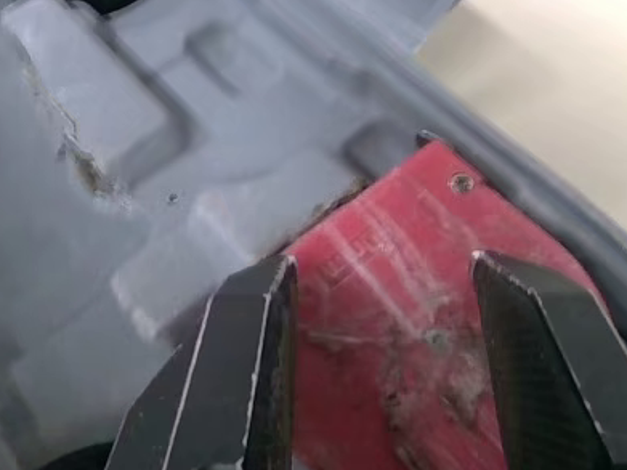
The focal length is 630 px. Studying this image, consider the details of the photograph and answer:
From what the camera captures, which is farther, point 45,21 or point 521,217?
point 45,21

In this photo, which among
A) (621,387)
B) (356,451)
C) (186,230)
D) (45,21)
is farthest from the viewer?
(45,21)

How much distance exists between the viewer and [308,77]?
13.5cm

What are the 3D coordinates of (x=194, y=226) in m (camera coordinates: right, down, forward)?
(-0.022, -0.002, 0.116)

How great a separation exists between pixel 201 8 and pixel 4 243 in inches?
2.69

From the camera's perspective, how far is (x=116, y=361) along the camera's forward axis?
0.11 m

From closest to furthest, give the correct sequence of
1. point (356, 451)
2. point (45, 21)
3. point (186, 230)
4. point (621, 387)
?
1. point (621, 387)
2. point (356, 451)
3. point (186, 230)
4. point (45, 21)

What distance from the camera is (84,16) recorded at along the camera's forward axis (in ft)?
0.48

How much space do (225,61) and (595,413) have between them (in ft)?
0.36

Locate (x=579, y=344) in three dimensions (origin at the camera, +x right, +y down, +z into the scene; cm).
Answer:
(2.9, 1.2, 6.7)

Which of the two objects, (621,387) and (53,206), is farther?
(53,206)

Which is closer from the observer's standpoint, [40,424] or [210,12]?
[40,424]

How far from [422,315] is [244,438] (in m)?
0.05

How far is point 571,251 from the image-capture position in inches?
4.43

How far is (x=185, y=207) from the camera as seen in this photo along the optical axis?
0.12 metres

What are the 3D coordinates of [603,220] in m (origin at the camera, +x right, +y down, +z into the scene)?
(0.052, -0.003, 0.111)

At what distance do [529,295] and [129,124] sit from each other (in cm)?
8.9

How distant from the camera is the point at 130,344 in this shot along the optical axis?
11.4cm

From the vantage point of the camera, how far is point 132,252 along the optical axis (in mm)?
122

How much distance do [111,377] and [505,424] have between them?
0.220 ft

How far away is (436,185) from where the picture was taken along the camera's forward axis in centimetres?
11.3

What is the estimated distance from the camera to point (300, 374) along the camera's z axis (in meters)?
0.10

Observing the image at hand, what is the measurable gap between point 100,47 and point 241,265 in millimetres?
65
